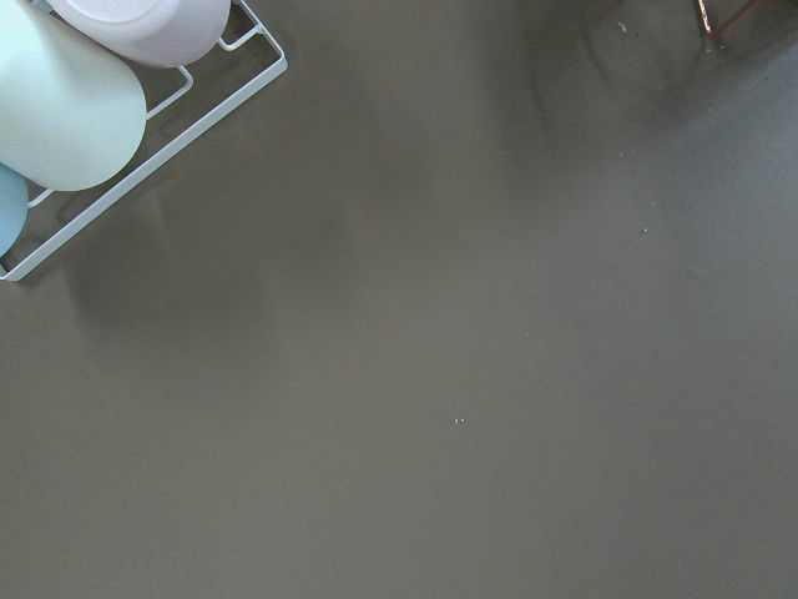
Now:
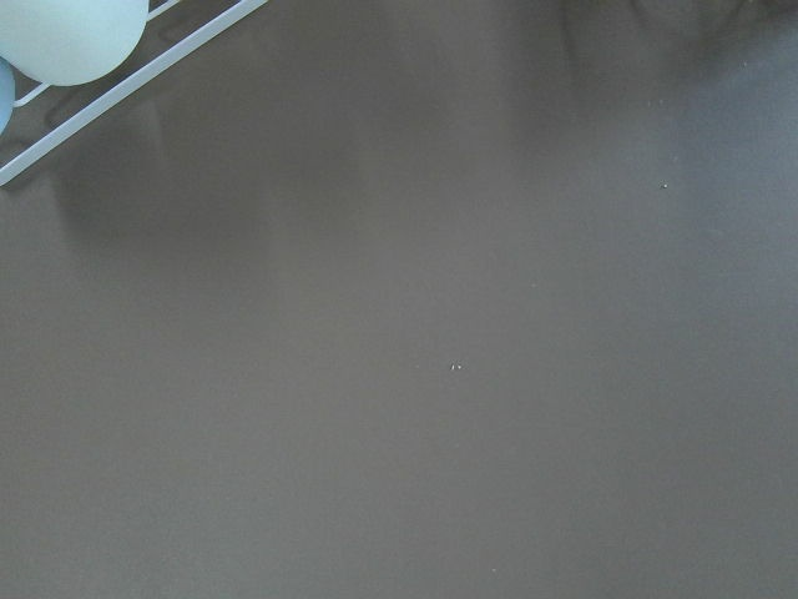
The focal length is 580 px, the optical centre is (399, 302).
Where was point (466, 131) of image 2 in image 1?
[450, 195]
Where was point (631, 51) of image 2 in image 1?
[600, 108]
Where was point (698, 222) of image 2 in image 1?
[681, 262]
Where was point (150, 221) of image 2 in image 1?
[158, 302]
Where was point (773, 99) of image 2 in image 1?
[741, 140]
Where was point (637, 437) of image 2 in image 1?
[644, 477]
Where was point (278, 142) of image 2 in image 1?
[274, 219]
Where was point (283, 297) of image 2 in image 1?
[287, 365]
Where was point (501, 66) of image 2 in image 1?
[478, 132]
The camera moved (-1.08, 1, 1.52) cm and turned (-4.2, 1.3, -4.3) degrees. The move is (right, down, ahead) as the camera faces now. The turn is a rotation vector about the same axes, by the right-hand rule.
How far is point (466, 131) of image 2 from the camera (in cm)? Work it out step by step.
Same point in image 1: (450, 195)
Lens distortion: small
Corrected for the turn = (450, 195) rotated by (4.2, -1.3, 4.3) degrees = (447, 154)
Parallax in y = 154 - 131 = 23 px
Pixels from centre = 154 - 302 = -148 px
Depth = (focal length * move down - pixels from centre * move ahead) / parallax = (580 * 1 - (-148) * 1.52) / 23 = (580 - (-224.96)) / 23 = 804.96 / 23 = 35.0 cm
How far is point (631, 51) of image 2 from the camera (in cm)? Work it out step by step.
Same point in image 1: (600, 108)
Lens distortion: small
Corrected for the turn = (600, 108) rotated by (4.2, -1.3, 4.3) degrees = (606, 77)
Parallax in y = 77 - 51 = 26 px
Pixels from centre = 77 - 302 = -225 px
Depth = (focal length * move down - pixels from centre * move ahead) / parallax = (580 * 1 - (-225) * 1.52) / 26 = (580 - (-342)) / 26 = 922 / 26 = 35.5 cm
